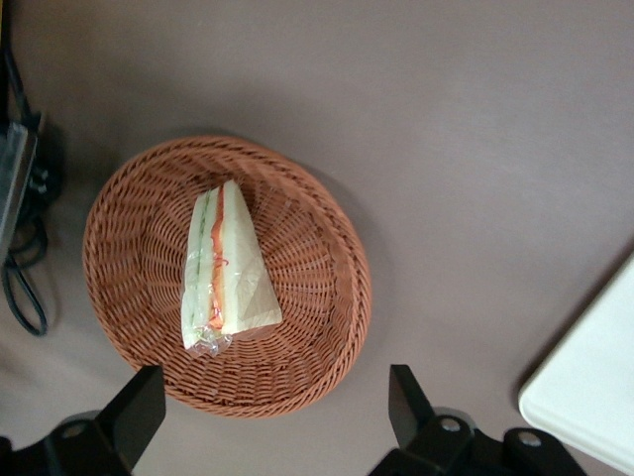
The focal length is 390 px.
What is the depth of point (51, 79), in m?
0.39
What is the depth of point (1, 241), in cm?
36.3
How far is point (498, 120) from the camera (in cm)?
33.5
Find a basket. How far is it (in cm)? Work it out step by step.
Position in the image: (326, 326)
Endpoints: (106, 183), (350, 368)
Apparent size = √((350 − 106)² + (368 − 183)²) = 306 px
Actual size ≈ 29.1 cm
Distance = focal length × actual size ÷ apparent size = 390 × 29.1 ÷ 306 = 37.1 cm
